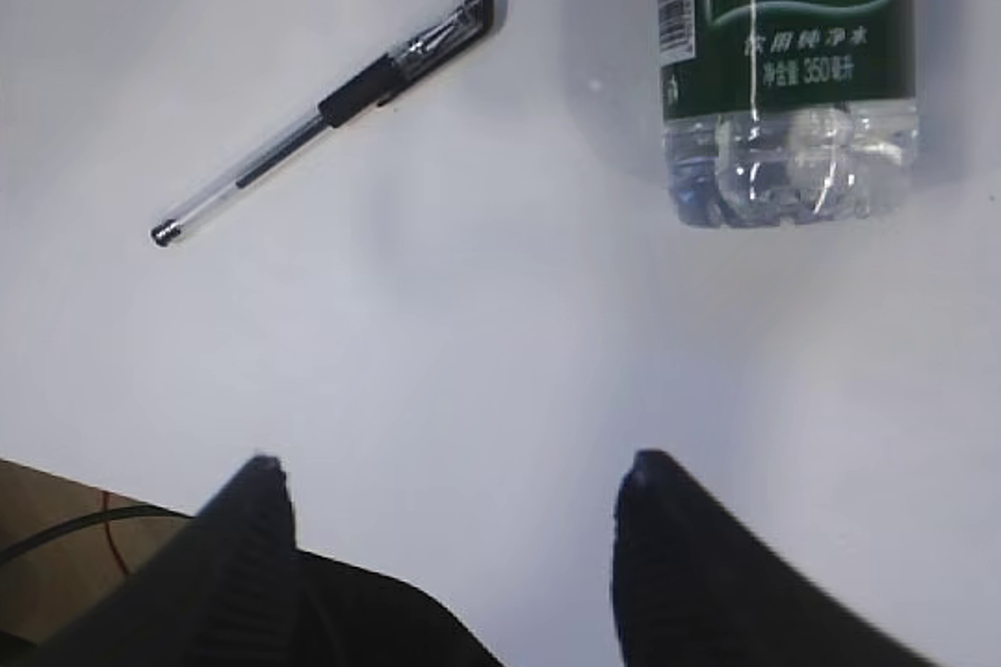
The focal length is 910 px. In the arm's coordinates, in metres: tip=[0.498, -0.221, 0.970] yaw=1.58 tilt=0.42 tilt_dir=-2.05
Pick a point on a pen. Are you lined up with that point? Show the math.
Pen: at (463, 26)
Where the gripper would land: (645, 250)
Gap right in the picture ≈ -0.058 m
Gap up in the picture ≈ 0.067 m
Picture right, in the arm's axes = (cos(yaw), sin(yaw)) = (cos(1.58), sin(1.58)) = (-0.009, 1.000)
Picture up, in the arm's axes = (-sin(yaw), cos(yaw)) = (-1.000, -0.009)
Move = gap right × picture right + gap up × picture up = -0.058 × (-0.009, 1.000) + 0.067 × (-1.000, -0.009) = (-0.066, -0.059) m
New position = tip + move = (0.498, -0.221) + (-0.066, -0.059) = (0.432, -0.280) m
Length of the move = √((-0.066)² + (-0.059)²) = 0.089 m
Lined up (within 0.02 m)? 0.089 ≥ 0.02, so no
